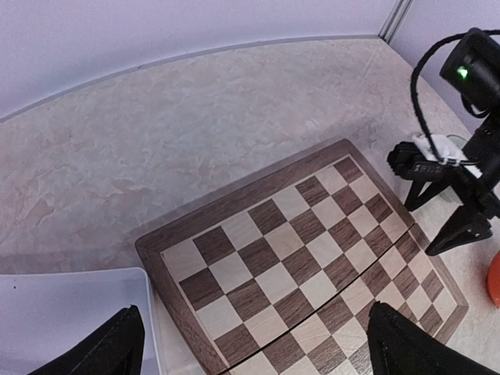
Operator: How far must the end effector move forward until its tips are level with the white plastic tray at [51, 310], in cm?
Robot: Roughly 7.3 centimetres
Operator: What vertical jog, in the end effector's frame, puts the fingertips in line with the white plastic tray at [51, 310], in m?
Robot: Down: 0.118 metres
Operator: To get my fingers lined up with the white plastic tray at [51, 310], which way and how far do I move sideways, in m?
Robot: Left: 0.205 metres
